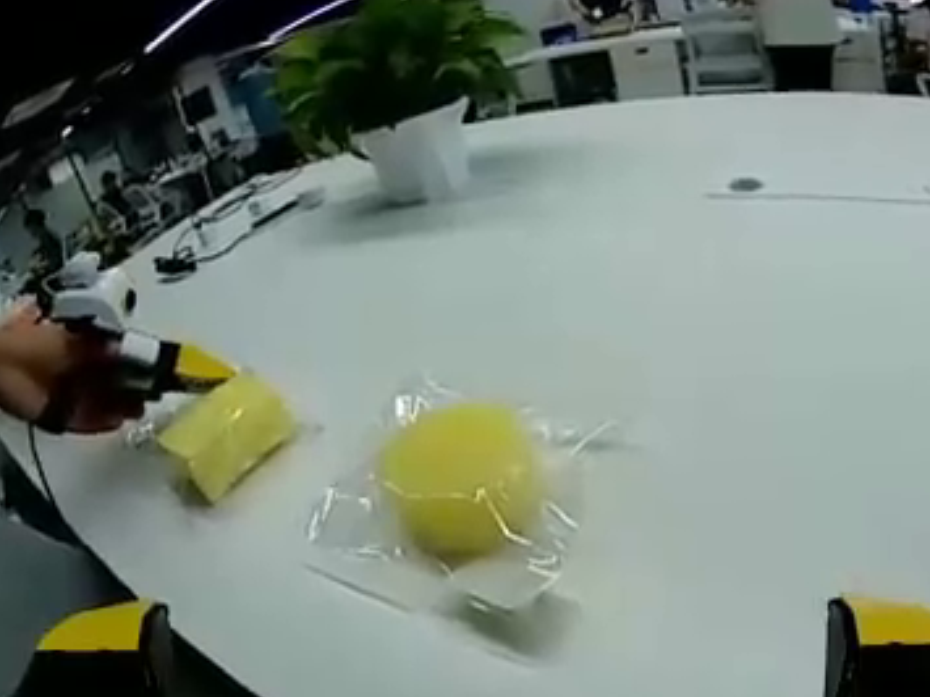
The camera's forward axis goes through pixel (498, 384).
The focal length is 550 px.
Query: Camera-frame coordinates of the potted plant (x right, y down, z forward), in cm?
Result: [-15.6, -37.8, 65.2]
